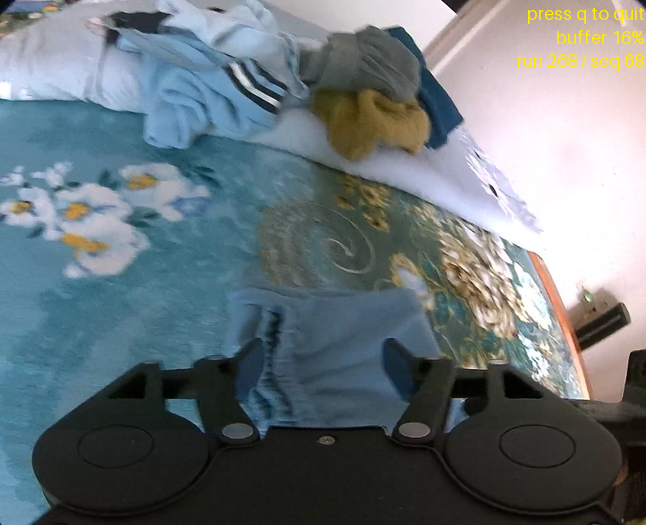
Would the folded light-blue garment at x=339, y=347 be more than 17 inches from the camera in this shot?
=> Nope.
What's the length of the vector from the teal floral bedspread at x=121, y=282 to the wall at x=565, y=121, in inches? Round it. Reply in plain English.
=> The teal floral bedspread at x=121, y=282 and the wall at x=565, y=121 sit about 99 inches from each other.
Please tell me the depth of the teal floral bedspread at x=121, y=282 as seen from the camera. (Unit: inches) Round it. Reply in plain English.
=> From where the picture was taken, the teal floral bedspread at x=121, y=282 is about 8 inches away.
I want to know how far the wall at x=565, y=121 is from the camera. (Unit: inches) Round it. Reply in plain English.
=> The depth of the wall at x=565, y=121 is 58 inches.
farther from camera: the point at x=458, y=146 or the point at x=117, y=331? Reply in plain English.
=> Comparing how far the point at x=458, y=146 and the point at x=117, y=331 are from the camera, the farther is the point at x=458, y=146.
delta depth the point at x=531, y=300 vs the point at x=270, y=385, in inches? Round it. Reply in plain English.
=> How much farther the point at x=531, y=300 is than the point at x=270, y=385 from the camera: 18 inches.
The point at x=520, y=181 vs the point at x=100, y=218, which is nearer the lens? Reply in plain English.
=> Between the point at x=520, y=181 and the point at x=100, y=218, the one that comes first in depth is the point at x=100, y=218.
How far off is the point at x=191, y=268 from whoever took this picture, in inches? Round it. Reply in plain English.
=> From where the picture was taken, the point at x=191, y=268 is about 9 inches away.
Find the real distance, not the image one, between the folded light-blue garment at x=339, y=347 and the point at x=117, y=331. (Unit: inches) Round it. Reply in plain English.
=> The distance of the folded light-blue garment at x=339, y=347 from the point at x=117, y=331 is about 7 inches.
